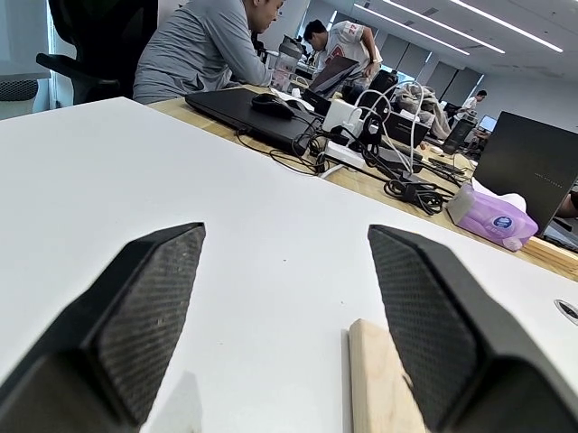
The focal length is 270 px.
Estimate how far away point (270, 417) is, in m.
0.148
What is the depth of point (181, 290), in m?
0.082
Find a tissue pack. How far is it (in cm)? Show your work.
Pixel: (480, 214)
Edge pixels: (482, 236), (501, 200)
Size in pixels = √((501 − 482)² + (236 − 200)²) = 41 px
True size ≈ 8.2 cm
Depth = focal length × true size ÷ size in pixels = 270 × 8.2 ÷ 41 = 54.0 cm
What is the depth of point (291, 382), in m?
0.167
